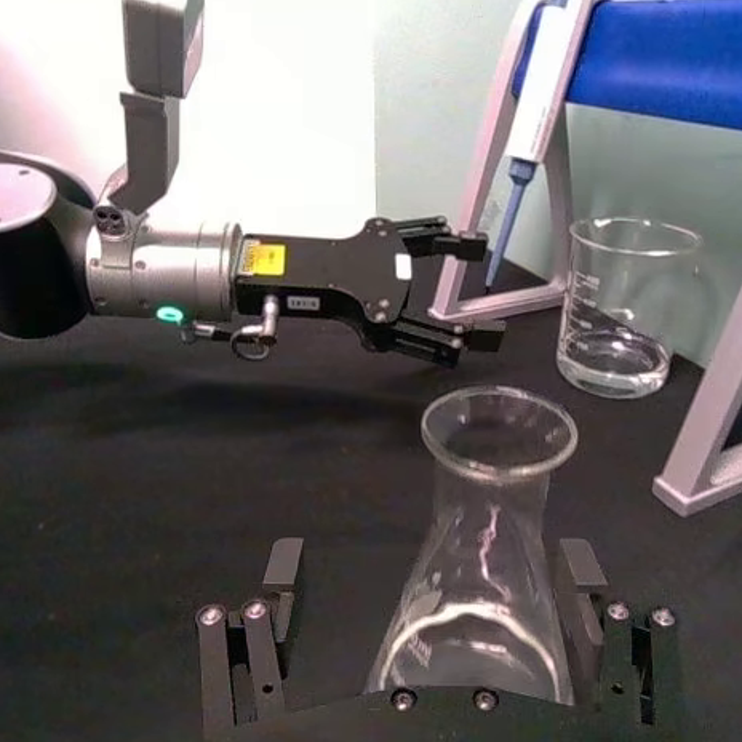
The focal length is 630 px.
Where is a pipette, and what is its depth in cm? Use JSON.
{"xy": [554, 55], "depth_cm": 43.8}
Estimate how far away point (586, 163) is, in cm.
61.2
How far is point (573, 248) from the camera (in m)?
0.459
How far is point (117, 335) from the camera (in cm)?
57.0
